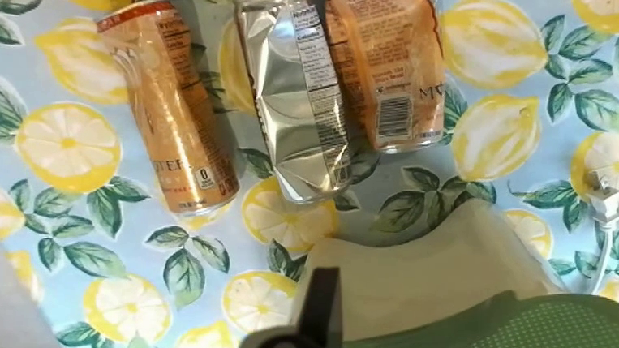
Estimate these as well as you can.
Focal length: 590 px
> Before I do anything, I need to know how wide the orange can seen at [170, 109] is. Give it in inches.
2.2
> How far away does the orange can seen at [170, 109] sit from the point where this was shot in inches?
16.8
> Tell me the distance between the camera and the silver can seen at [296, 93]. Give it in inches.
17.2
